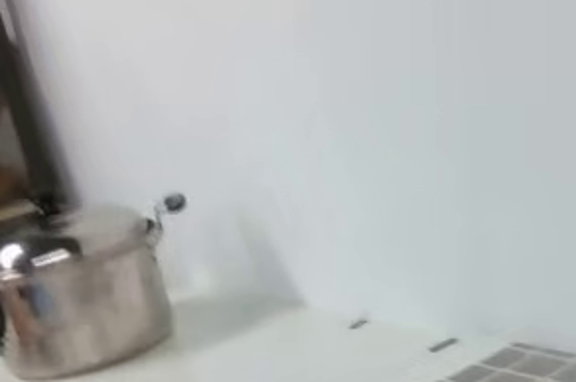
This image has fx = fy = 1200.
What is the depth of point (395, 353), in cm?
114.6
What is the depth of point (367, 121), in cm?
114.8
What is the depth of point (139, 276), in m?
1.32
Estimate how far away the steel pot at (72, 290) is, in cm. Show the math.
Actual size: about 18.4 cm
Edge pixels: (60, 214), (94, 368)
Size in pixels = sqrt((94 - 60)^2 + (368 - 214)^2) = 158 px
Distance from the camera = focal length * actual size / size in pixels = 1200 * 18.4 / 158 = 139.7 cm
